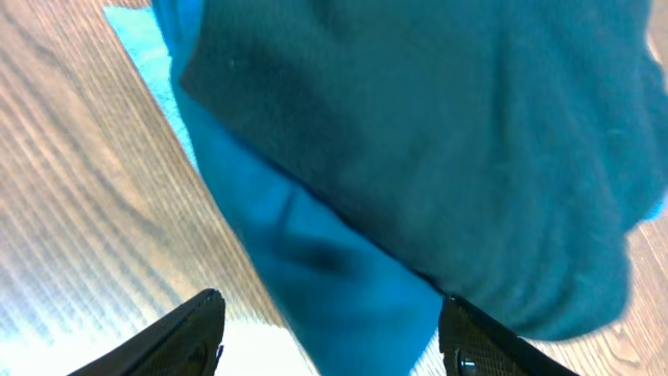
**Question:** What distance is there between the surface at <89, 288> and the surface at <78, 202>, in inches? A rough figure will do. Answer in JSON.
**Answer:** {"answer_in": 2}

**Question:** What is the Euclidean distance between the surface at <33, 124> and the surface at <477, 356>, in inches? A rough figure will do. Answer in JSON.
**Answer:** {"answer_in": 9}

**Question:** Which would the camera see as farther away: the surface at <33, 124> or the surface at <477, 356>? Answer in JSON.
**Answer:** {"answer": "surface at <33, 124>"}

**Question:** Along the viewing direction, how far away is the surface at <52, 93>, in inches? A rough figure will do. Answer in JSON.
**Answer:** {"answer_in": 7}

